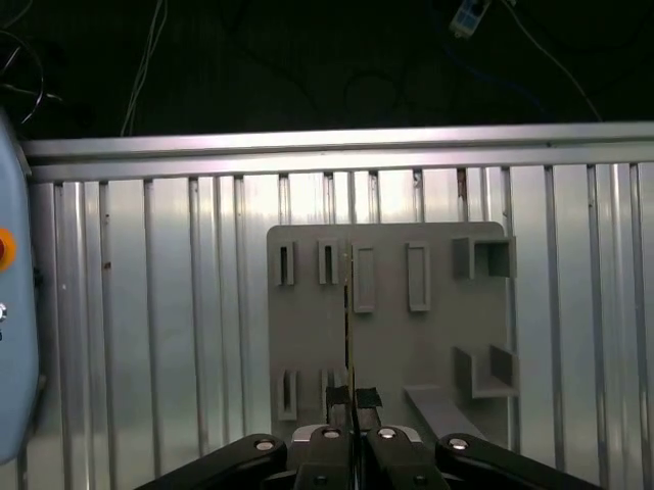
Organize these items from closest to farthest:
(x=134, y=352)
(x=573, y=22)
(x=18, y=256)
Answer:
(x=18, y=256)
(x=134, y=352)
(x=573, y=22)

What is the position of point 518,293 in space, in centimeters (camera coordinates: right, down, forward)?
(17.2, 3.9, 36.1)

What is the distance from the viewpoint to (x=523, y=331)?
36.1cm

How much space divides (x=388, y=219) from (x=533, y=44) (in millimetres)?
1176

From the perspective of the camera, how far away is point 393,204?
36.0 cm

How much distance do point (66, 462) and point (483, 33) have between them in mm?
1378

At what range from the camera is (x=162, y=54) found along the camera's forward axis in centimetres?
118.6

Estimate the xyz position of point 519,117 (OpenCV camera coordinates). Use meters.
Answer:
(0.575, -0.395, 1.197)

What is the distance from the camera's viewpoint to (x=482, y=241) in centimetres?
31.5

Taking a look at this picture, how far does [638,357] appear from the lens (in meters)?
0.362

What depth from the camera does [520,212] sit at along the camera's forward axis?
0.362m

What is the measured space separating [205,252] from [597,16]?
1446 mm

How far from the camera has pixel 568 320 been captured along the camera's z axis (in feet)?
1.186

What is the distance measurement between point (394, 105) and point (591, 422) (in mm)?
1011

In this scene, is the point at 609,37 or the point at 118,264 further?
the point at 609,37

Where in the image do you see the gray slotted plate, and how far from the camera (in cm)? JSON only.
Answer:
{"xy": [389, 357], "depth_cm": 34.9}

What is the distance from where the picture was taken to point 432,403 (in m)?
0.307

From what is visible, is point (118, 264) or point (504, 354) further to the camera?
point (118, 264)
